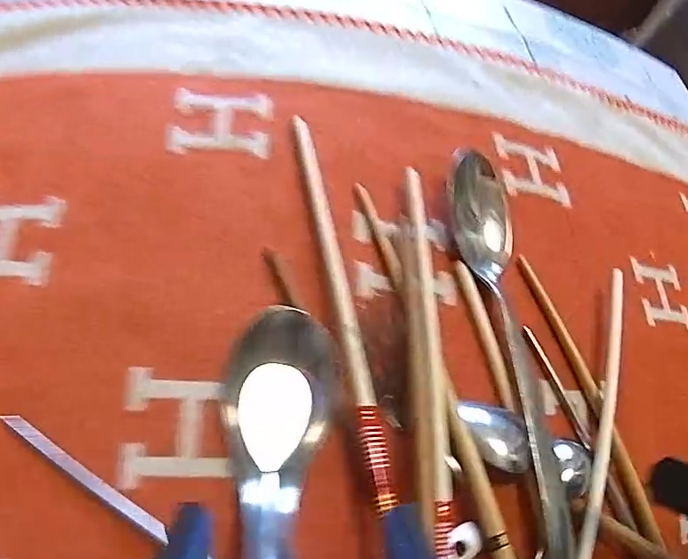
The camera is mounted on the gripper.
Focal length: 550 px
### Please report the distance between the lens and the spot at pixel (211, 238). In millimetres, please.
222 mm

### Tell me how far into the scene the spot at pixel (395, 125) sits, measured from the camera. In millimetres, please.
287 mm

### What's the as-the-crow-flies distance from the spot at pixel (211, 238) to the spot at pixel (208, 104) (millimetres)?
82 mm

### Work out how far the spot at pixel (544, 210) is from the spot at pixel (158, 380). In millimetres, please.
219 mm

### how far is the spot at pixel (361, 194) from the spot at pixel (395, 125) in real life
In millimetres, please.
59 mm

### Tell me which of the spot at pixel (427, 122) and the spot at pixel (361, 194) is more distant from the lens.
the spot at pixel (427, 122)

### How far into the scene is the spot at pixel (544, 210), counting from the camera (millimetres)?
290 mm

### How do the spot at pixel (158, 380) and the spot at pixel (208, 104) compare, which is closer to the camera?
the spot at pixel (158, 380)

